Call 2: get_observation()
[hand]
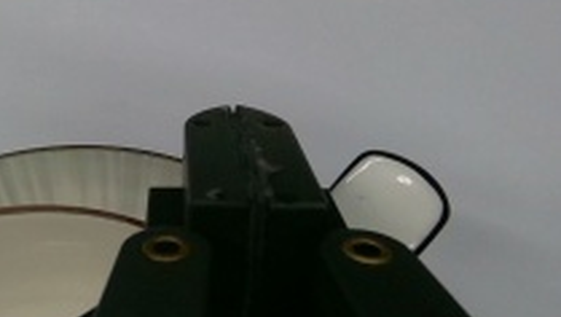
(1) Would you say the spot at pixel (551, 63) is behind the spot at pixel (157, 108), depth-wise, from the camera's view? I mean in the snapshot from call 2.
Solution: Yes.
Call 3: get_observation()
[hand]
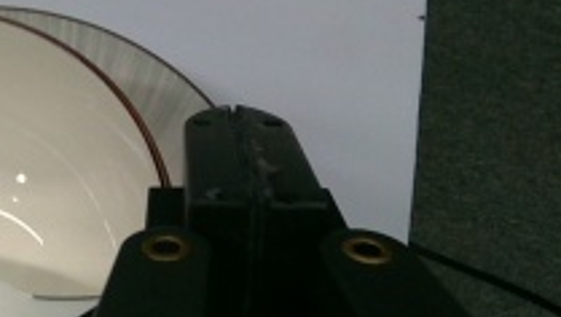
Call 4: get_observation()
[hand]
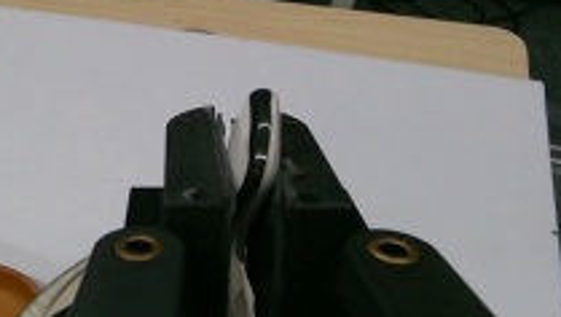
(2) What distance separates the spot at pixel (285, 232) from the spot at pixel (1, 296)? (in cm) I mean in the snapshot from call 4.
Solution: About 24.2 cm.
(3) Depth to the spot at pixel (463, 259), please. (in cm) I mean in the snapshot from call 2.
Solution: About 20.1 cm.
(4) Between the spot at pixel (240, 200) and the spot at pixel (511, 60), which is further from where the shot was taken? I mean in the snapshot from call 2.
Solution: The spot at pixel (511, 60).
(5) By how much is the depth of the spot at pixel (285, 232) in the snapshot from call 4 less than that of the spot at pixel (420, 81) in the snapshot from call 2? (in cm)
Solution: 15.3 cm.
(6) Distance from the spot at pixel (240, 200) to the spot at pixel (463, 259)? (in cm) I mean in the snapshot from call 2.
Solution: About 13.5 cm.
